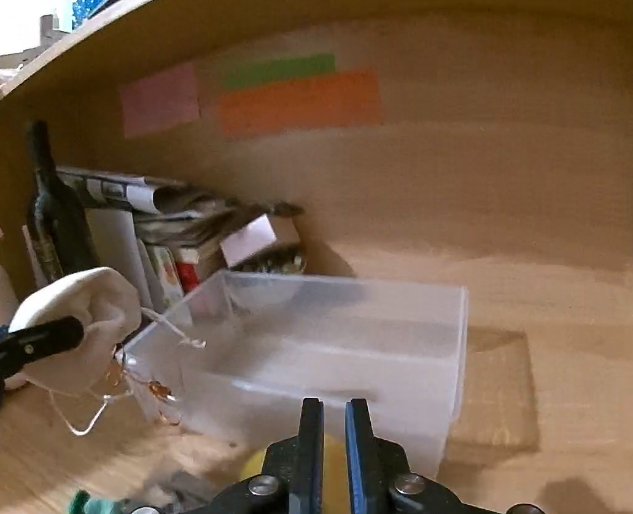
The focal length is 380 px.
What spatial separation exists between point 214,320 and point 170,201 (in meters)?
0.151

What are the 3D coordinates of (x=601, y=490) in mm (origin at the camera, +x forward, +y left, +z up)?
(157, -186, -142)

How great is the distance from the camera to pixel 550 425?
22.2 cm

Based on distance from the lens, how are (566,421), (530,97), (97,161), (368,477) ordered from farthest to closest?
(97,161), (530,97), (566,421), (368,477)

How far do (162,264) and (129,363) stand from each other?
17.1 cm

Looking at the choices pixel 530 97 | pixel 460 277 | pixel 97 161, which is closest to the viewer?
pixel 530 97

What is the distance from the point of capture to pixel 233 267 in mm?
418

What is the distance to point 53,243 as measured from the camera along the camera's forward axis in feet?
1.050

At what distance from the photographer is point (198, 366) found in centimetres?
32.3

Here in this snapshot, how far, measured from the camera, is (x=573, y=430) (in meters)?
0.211

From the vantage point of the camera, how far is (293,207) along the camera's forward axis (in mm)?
449

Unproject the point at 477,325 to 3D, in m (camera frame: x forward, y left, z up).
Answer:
(0.359, -0.165, -0.066)

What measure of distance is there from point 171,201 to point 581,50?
0.471 meters

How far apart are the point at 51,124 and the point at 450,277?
1.877 feet

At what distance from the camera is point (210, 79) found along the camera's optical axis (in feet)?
1.382

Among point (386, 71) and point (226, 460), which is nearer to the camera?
point (226, 460)

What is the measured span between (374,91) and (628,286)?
0.357 m

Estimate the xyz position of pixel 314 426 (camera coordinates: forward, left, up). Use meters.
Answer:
(0.096, 0.001, -0.046)

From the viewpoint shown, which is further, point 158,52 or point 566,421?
point 158,52

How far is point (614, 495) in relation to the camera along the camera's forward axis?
0.150m

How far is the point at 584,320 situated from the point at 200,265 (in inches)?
16.97

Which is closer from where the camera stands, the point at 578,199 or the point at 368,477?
the point at 368,477

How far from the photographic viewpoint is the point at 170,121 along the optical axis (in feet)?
1.505
